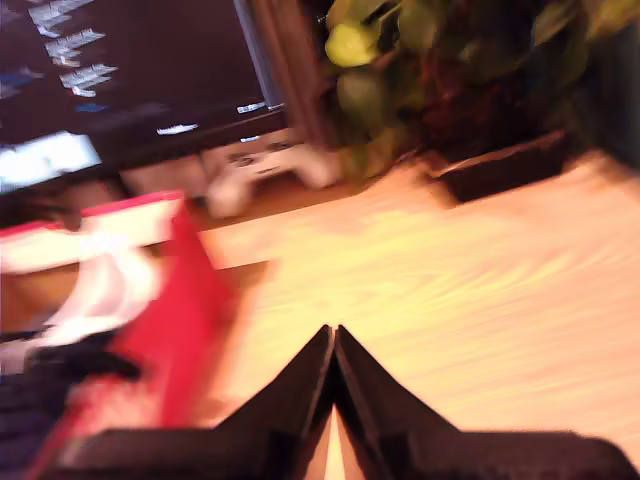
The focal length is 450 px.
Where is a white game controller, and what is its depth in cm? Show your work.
Position in the image: (230, 190)
Edge pixels: (207, 194), (322, 157)
Span in the image = sqrt((322 - 207)^2 + (194 - 157)^2) = 121 px
Real span: about 15.3 cm
Distance = focal length * real span / span in the image = 450 * 15.3 / 121 = 56.9 cm
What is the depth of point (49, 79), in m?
0.439
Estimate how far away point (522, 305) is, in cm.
31.0
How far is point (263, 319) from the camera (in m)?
0.383
